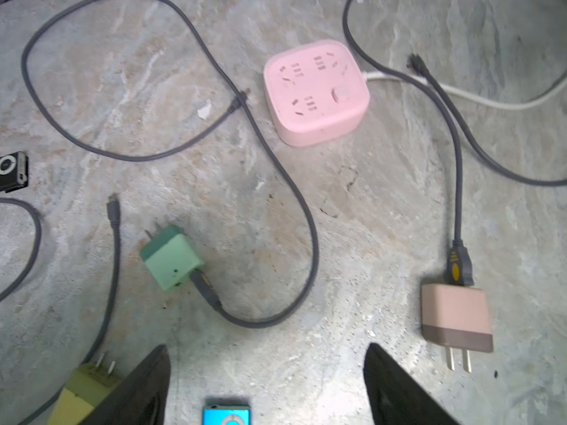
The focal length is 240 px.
**Question:** I wonder if the spot at pixel [99, 357] is further away from the camera than the spot at pixel [403, 13]. Answer yes or no.
**Answer:** no

**Question:** What's the difference between how far the spot at pixel [158, 67] is and how far the spot at pixel [358, 295] is from the camera? Roughly is fine.
**Answer:** about 72 mm

**Question:** Need depth of the spot at pixel [128, 299] from the camera. Roughly is fine.
**Answer:** about 220 mm

**Question:** Pick the farther one: the spot at pixel [482, 147] or the spot at pixel [388, 351].
**Answer:** the spot at pixel [482, 147]

**Question:** How far apart, point to point, are the spot at pixel [403, 13] and the spot at pixel [388, 351]? Roughly is fine.
**Answer:** about 368 mm

